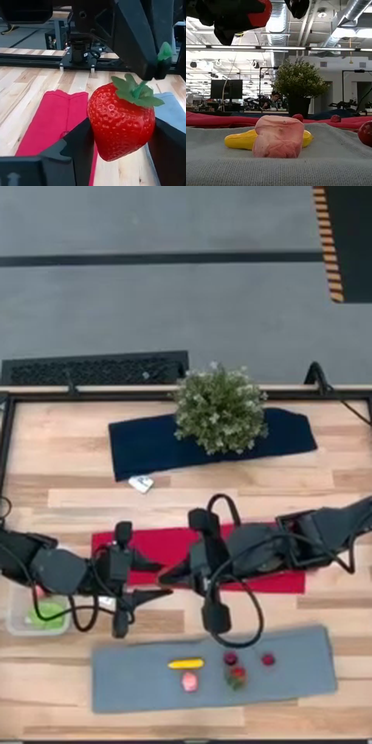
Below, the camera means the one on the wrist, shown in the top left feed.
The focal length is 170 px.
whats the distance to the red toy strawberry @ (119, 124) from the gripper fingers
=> 2.8cm
